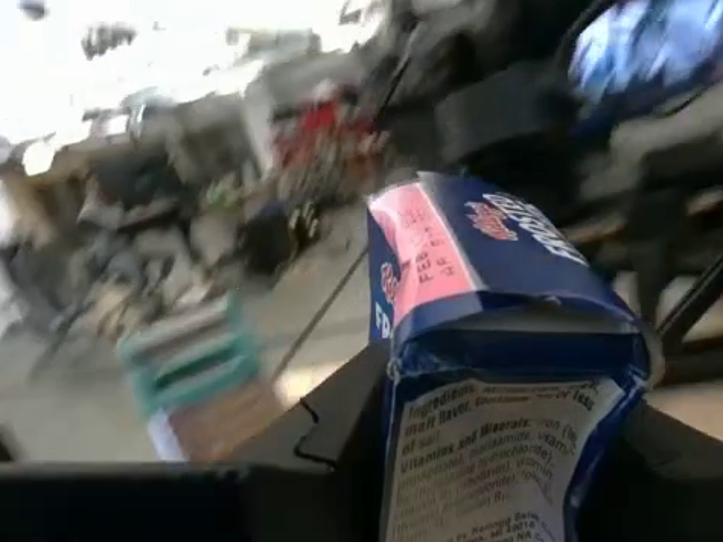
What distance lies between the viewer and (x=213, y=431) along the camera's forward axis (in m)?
0.485

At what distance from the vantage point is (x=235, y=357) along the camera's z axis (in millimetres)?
489

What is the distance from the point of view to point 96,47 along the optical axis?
4.219 metres

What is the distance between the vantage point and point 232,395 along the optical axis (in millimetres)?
485

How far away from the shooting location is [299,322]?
141.68 inches

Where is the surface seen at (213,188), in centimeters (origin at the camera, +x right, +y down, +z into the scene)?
(-131.9, -74.9, 463.0)

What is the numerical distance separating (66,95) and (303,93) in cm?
190.1

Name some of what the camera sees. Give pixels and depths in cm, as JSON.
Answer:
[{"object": "box", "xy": [509, 363], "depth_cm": 6.5}]

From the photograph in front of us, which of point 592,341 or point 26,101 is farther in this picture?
point 26,101

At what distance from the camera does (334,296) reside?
392.0 cm

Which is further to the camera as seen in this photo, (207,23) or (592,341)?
(207,23)

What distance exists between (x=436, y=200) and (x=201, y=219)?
15.799 feet

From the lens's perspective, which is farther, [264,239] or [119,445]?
[264,239]

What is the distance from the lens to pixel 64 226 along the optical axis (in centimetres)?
442.3

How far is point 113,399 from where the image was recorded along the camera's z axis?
135.41 inches

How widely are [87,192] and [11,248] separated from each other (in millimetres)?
781

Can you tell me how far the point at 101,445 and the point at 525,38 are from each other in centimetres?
325.0

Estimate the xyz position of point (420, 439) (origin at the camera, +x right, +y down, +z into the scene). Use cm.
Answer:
(0.8, 2.4, 6.8)
